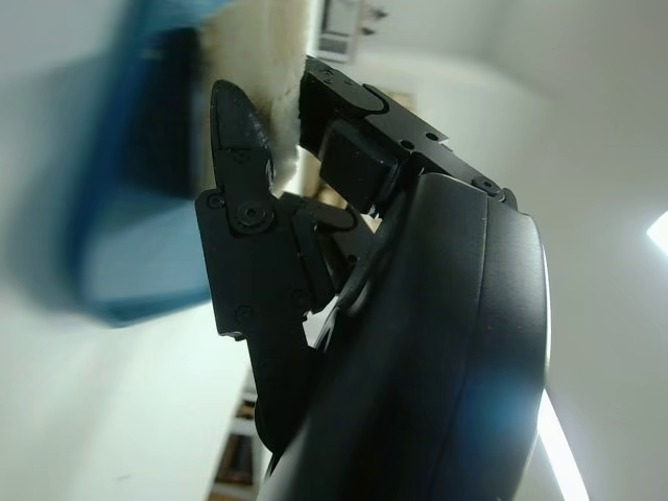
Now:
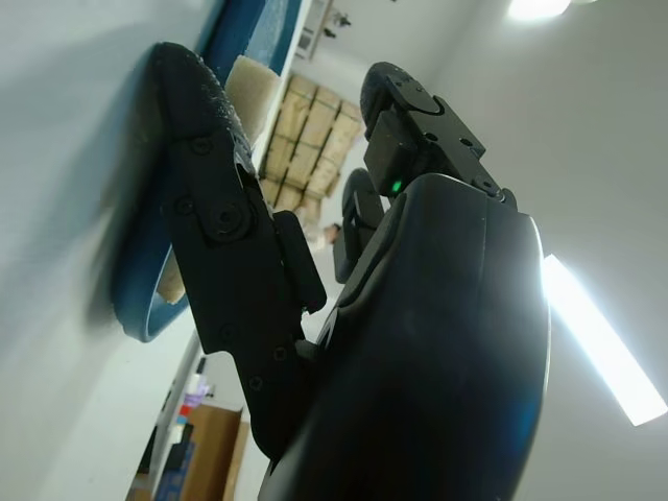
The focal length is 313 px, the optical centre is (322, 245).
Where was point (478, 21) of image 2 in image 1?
out of view
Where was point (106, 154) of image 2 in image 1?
[23, 141]
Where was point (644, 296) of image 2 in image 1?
out of view
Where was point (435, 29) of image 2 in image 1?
out of view
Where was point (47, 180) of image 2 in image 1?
out of view
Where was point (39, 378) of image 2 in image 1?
[11, 358]
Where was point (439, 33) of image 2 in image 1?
out of view
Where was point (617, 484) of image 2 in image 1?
out of view
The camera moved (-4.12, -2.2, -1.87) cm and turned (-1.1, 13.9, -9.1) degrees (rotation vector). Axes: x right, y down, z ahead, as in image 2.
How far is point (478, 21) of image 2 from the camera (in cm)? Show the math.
Same point in image 1: out of view, so can't triangulate
Estimated depth ~ 386.3 cm
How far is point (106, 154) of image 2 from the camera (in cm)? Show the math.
Same point in image 1: (23, 141)
Lens distortion: too large to triangulate
Estimated depth ~ 8.3 cm
